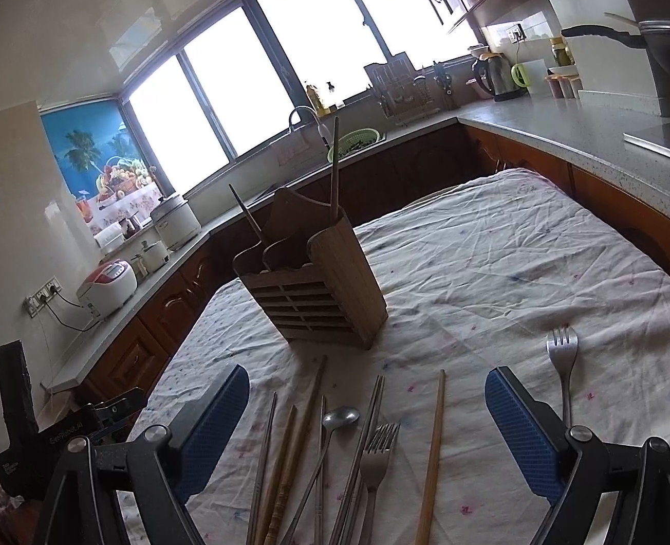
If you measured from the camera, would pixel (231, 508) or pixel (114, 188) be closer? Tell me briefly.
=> Pixel (231, 508) is closer to the camera.
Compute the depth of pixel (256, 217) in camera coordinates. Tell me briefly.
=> Looks like 63.0 inches.
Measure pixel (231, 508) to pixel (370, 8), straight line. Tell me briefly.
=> Around 94.6 inches, point to point.
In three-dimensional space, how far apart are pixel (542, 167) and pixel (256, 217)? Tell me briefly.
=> Close to 53.1 inches.
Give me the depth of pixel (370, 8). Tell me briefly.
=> Roughly 61.2 inches from the viewpoint.
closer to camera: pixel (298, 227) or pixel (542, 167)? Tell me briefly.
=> Going with pixel (298, 227).
